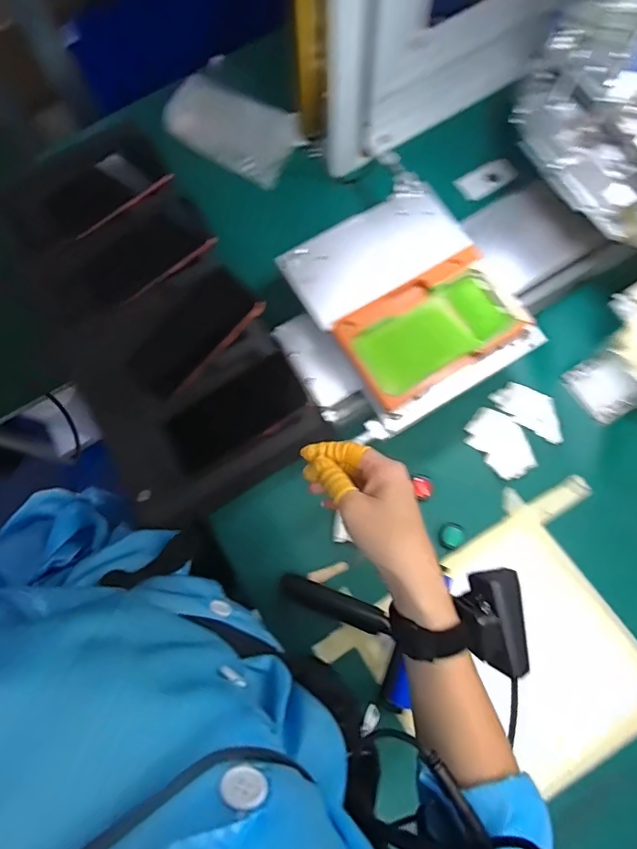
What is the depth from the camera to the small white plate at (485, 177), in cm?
72.8
